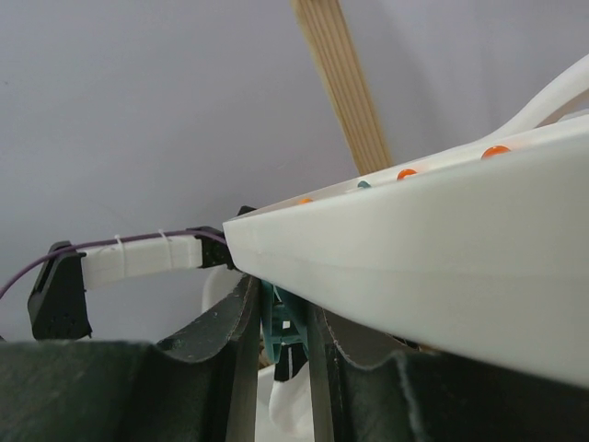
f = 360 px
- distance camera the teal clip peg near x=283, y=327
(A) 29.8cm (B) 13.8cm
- B
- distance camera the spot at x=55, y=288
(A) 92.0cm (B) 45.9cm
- B
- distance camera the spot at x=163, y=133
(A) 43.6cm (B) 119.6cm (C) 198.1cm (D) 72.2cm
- D
